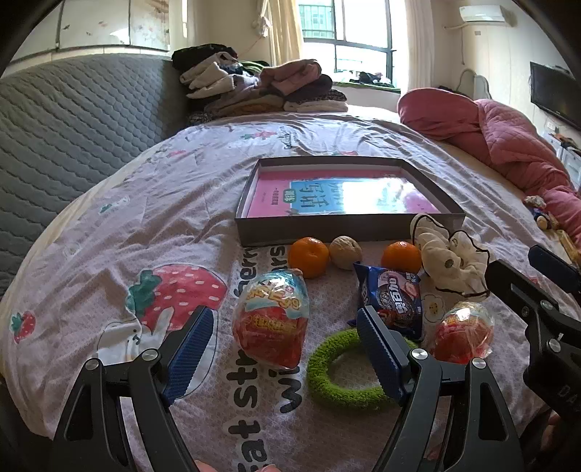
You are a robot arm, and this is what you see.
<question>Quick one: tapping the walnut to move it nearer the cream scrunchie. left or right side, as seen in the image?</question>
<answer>Left.</answer>
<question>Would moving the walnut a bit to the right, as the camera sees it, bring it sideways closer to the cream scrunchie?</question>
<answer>Yes.</answer>
